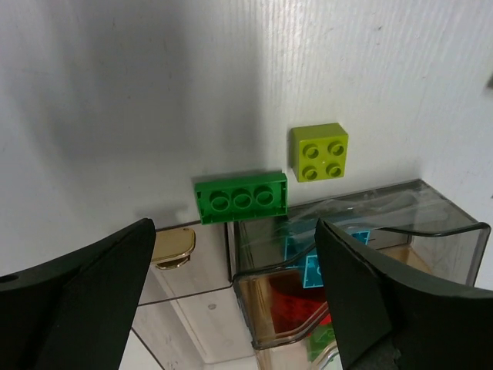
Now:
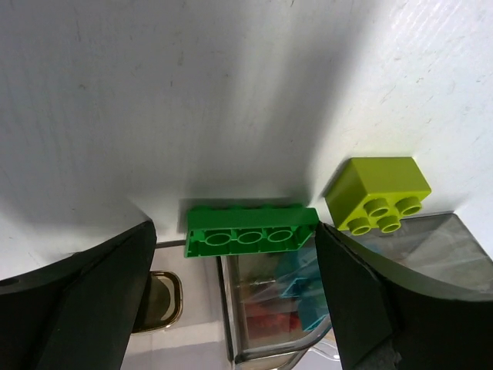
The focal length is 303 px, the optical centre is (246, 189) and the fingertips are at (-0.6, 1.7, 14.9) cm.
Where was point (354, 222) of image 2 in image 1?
[305, 169]
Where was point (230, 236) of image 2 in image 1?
[228, 200]
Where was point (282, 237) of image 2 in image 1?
[268, 201]
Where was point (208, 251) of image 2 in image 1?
[217, 217]
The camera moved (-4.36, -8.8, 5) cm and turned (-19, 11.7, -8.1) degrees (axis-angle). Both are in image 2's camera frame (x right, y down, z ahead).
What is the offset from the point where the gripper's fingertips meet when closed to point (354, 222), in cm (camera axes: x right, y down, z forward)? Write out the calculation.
In image 1: (305, 169)
Lens distortion: small
Without the rotation = (305, 169) rotated by (19, -11.7, 8.1) degrees = (254, 68)
Disparity in y = 68 - 222 = -154 px
Pixels from centre = 68 - 189 = -121 px
Depth = (focal length · move down - pixels from centre · move ahead) / disparity = (303 · (-8.8) - (-121) · 5) / (-154) = (-2666.4 - (-605)) / (-154) = -2061.4 / (-154) = 13.4 cm
Right of the camera = (x - centre x) · depth / focal length = (354 - 246) · 13.4 / 303 = 4.8 cm
Down from the camera = (y - centre y) · depth / focal length = (222 - 189) · 13.4 / 303 = 1.5 cm
From the fingertips = (right, down, depth) - fingertips = (4.8, 1.5, 13.4) - (-0.6, 1.7, 14.9) = (5.4, -0.2, -1.5) cm
Between the fingers? no
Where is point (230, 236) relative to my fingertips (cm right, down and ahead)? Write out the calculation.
In image 1: (228, 200)
Lens distortion: small
Without the rotation = (228, 200) rotated by (19, -11.7, 8.1) degrees = (168, 88)
Disparity in y = 88 - 236 = -148 px
Pixels from centre = 88 - 189 = -101 px
Depth = (focal length · move down - pixels from centre · move ahead) / disparity = (303 · (-8.8) - (-101) · 5) / (-148) = (-2666.4 - (-505)) / (-148) = -2161.4 / (-148) = 14.6 cm
Right of the camera = (x - centre x) · depth / focal length = (230 - 246) · 14.6 / 303 = -0.8 cm
Down from the camera = (y - centre y) · depth / focal length = (236 - 189) · 14.6 / 303 = 2.3 cm
From the fingertips = (right, down, depth) - fingertips = (-0.8, 2.3, 14.6) - (-0.6, 1.7, 14.9) = (-0.2, 0.6, -0.3) cm
Between the fingers? yes
